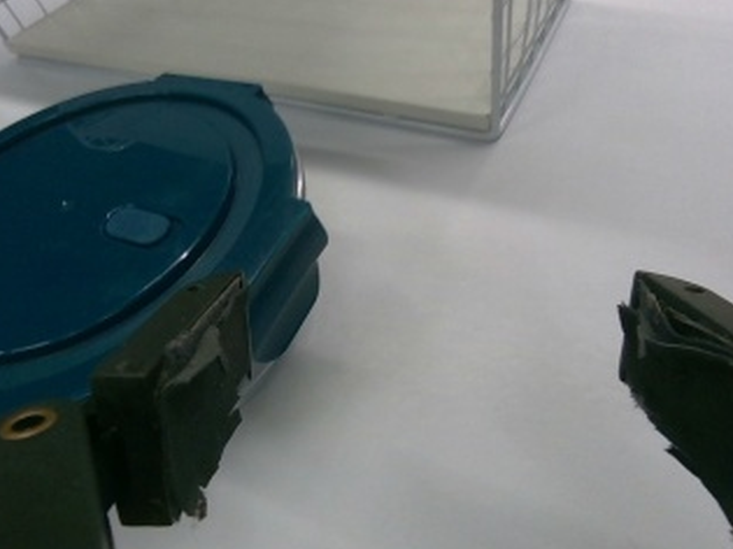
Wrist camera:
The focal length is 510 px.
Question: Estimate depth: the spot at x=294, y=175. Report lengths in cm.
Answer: It's roughly 16.6 cm from the lens.

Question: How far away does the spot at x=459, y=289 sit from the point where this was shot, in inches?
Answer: It's about 8.2 in away.

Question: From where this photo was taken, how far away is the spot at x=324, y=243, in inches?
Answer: Maybe 6.3 in.

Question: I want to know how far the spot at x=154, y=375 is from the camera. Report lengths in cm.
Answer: Somewhere near 6.8 cm.

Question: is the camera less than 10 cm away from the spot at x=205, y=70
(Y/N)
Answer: N

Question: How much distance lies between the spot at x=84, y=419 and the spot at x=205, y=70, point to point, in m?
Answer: They're about 0.307 m apart.

